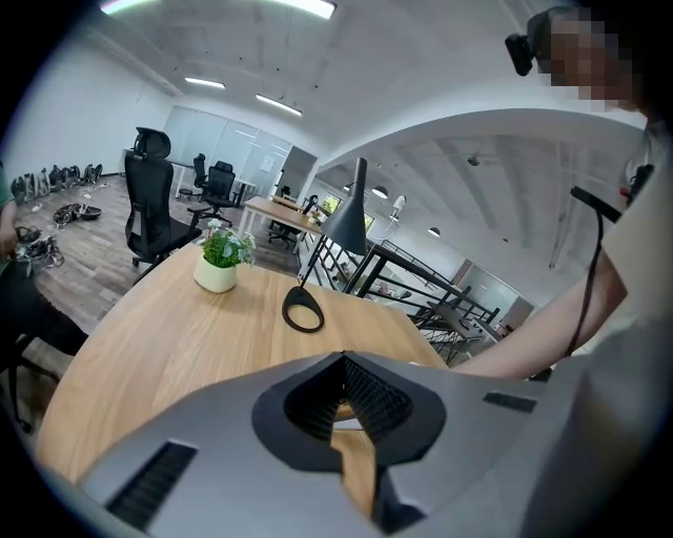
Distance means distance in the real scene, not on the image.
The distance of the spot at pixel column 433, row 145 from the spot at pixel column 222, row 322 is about 4.22 metres.
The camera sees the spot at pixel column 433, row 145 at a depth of 2.52 metres.
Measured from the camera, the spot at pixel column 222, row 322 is 0.33 metres away.
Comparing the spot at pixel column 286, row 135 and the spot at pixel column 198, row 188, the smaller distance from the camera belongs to the spot at pixel column 198, row 188.
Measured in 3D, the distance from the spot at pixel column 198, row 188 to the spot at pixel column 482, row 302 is 9.53 metres.
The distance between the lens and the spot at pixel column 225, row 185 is 2.39 metres.
